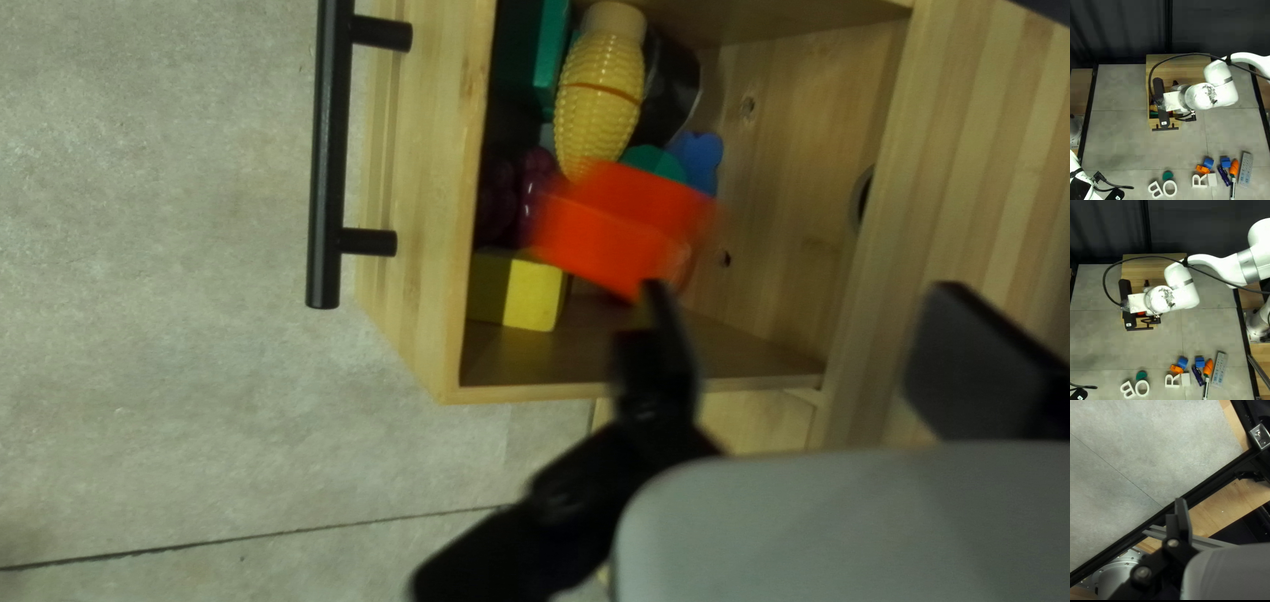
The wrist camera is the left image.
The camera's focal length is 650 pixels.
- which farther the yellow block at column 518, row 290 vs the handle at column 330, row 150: The yellow block
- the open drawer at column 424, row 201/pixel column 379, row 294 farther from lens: Pixel column 379, row 294
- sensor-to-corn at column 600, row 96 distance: 0.280 metres
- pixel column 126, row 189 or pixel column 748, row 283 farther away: Pixel column 748, row 283
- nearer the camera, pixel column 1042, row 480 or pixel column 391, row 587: Pixel column 1042, row 480
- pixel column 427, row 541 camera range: 0.382 metres
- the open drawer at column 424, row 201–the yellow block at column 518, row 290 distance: 0.076 metres
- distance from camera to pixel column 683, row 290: 0.361 metres
